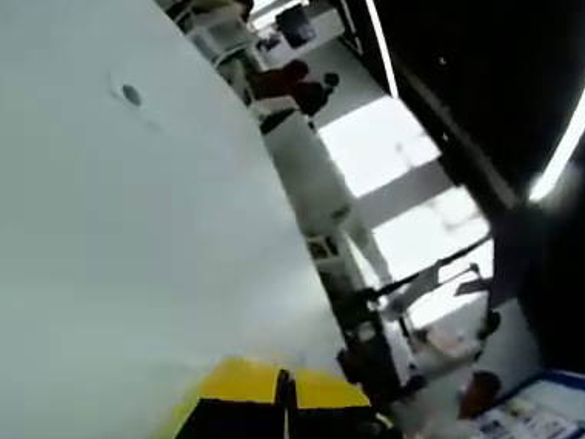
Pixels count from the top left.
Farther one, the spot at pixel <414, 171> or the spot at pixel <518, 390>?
The spot at pixel <414, 171>.

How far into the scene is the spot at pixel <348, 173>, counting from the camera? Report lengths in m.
5.37 meters.

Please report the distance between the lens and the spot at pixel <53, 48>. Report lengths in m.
0.26 meters.

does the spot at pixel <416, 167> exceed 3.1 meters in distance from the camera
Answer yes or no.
Yes.

